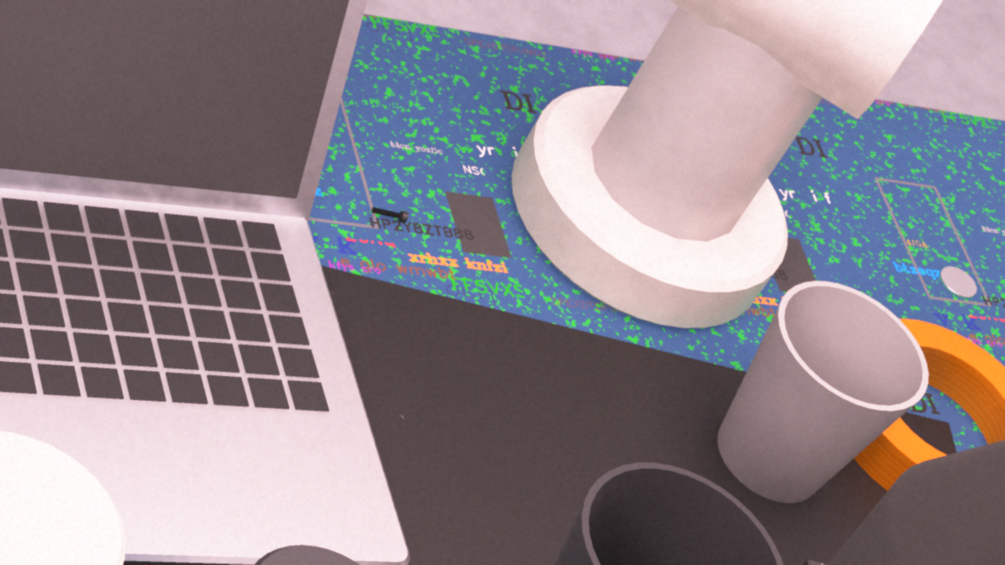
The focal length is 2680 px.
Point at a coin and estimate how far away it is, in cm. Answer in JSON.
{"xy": [958, 282], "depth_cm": 145.0}
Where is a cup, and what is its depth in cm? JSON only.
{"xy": [801, 413], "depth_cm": 122.0}
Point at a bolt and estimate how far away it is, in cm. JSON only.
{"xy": [400, 216], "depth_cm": 129.0}
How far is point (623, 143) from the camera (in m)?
1.305
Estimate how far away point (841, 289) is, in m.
1.259
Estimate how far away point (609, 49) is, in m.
2.875
